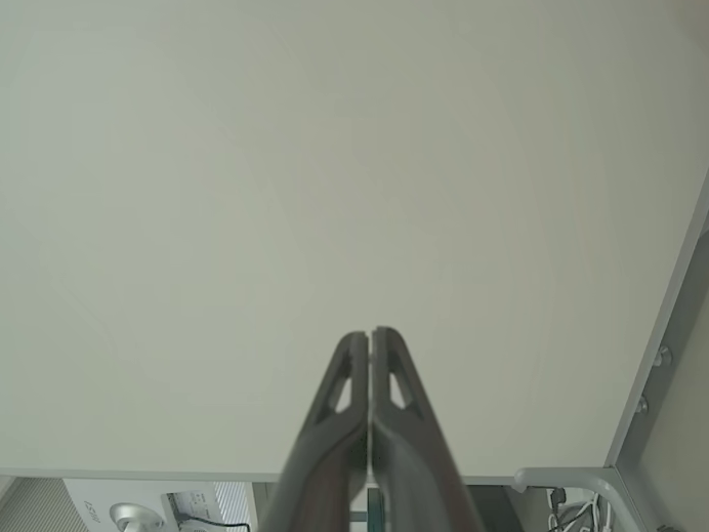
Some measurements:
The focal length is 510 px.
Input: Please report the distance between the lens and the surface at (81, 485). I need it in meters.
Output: Its depth is about 1.216 m.
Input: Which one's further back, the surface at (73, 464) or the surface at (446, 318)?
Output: It would be the surface at (73, 464).
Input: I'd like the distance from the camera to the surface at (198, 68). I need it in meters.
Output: Around 0.623 m.
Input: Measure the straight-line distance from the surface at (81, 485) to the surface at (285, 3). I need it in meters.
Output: 1.205 m
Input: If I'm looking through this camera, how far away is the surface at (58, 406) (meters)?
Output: That's 0.840 m.
